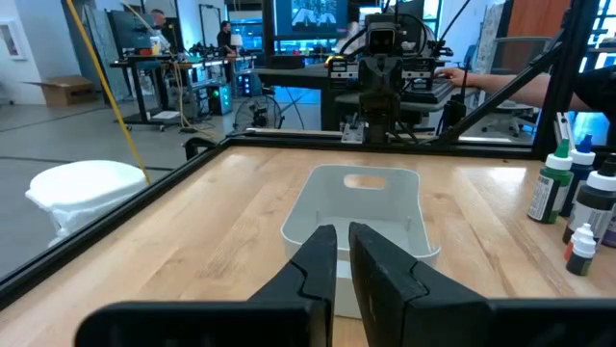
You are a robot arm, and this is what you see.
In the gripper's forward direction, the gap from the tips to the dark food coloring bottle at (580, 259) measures 19 cm.
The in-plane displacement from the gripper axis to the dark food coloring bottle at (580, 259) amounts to 28 cm to the right and 14 cm down.
